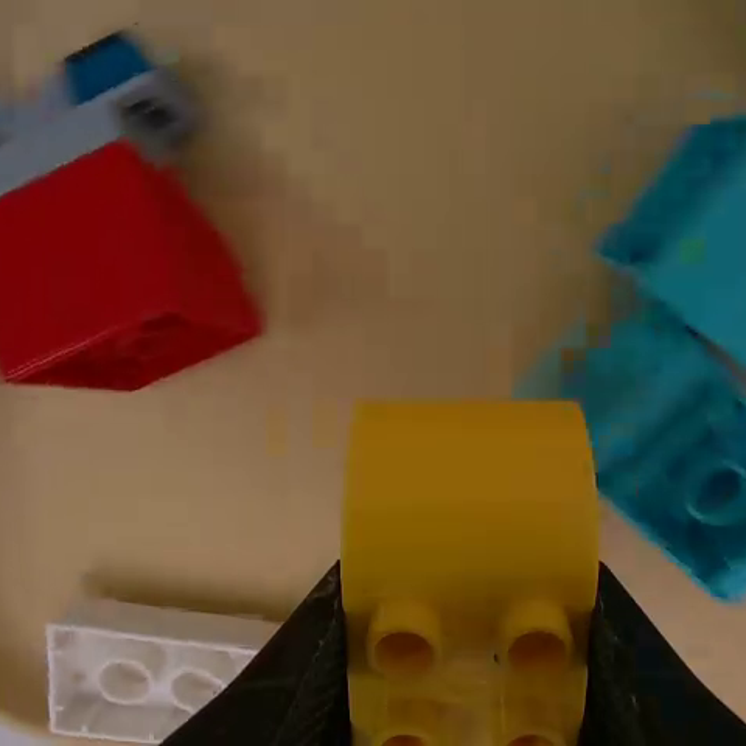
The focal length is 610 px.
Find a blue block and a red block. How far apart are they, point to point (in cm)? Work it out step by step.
Blue block: at (114, 61), depth: about 10.7 cm
Red block: at (111, 288), depth: about 9.4 cm
Gap across the image: about 4.3 cm
Depth gap = 10.7 - 9.4 = 1.3 cm
Distance = sqrt(gap across the image^2 + depth gap^2) = sqrt(4.3^2 + 1.3^2) = 4.5 cm
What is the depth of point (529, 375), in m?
0.13
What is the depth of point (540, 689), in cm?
7.4
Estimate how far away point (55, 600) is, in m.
0.14
